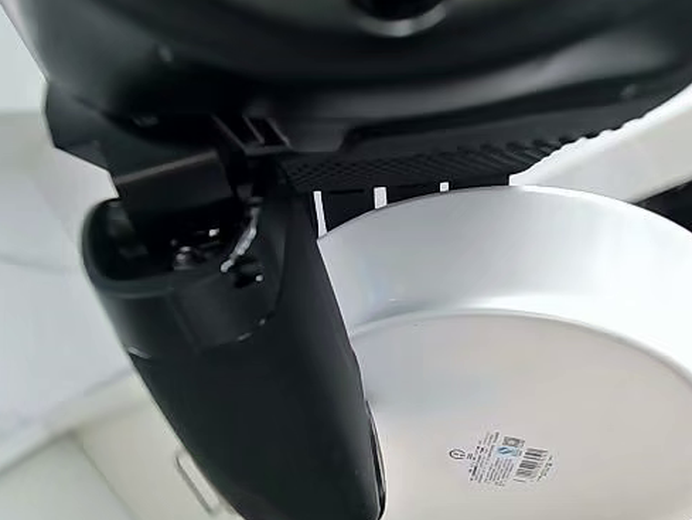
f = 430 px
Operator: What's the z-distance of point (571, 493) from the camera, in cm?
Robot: The depth is 15.6 cm.
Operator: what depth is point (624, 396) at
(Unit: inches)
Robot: Maybe 4.9 in.
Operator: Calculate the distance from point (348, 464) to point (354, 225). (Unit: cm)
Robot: Somewhere around 6.8 cm.
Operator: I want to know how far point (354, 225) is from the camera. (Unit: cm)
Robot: Its depth is about 12.9 cm.
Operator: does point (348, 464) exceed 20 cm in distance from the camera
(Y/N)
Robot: N.
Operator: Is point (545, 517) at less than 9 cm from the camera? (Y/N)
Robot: N.
